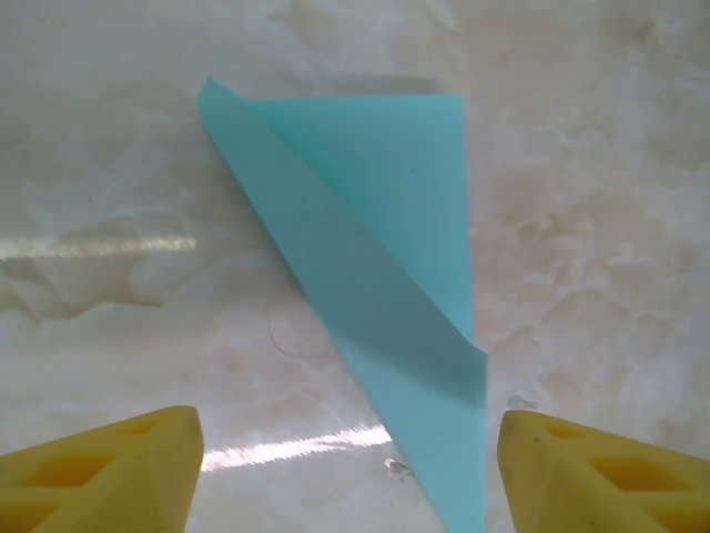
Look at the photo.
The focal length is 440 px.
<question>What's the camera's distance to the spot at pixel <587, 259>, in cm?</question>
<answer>17.3 centimeters from the camera.</answer>
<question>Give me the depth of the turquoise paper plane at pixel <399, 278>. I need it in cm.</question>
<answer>The depth is 15.3 centimeters.</answer>
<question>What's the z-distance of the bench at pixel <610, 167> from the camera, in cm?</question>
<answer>The camera is 17.1 centimeters from the bench at pixel <610, 167>.</answer>
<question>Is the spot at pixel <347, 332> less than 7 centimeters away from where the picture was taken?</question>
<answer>no</answer>
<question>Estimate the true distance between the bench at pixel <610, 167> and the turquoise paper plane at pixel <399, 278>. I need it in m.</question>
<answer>About 0.098 meters apart.</answer>
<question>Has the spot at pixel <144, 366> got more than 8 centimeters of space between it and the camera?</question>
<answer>yes</answer>
